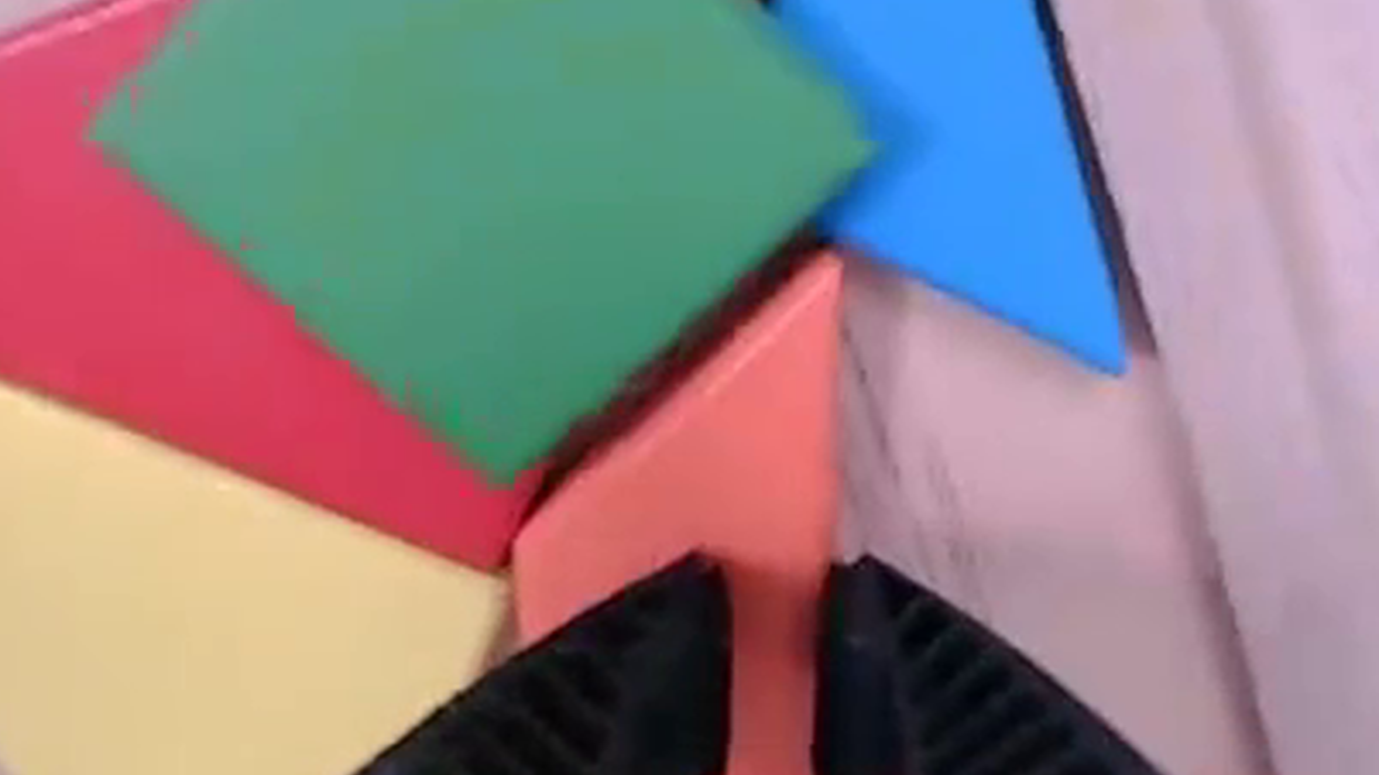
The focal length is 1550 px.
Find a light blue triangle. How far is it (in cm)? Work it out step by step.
Position in the image: (948, 108)
Opposite edges: (832, 75), (1047, 15)
Size in pixels = √((1047 − 832)² + (75 − 15)²) = 223 px
Real size ≈ 1.5 cm
Distance from the camera = focal length × real size / size in pixels = 1550 × 1.5 / 223 = 10.4 cm
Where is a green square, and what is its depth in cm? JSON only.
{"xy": [475, 138], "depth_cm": 10.5}
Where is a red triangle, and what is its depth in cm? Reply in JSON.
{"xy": [25, 262], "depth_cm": 11.6}
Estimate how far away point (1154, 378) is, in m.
0.121
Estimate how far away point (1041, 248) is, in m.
0.113
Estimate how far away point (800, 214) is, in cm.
10.7
